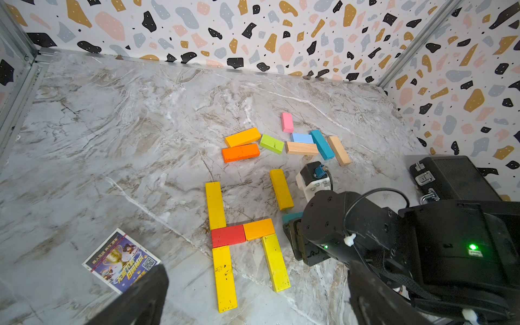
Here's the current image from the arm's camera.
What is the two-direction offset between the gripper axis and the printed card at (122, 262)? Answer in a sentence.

Aligning the claw with the printed card at (122, 262) in gripper coordinates takes 20.5 centimetres left and 15.6 centimetres down.

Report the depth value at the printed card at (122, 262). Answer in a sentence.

From the viewpoint of this photo, the printed card at (122, 262) is 27.8 centimetres away.

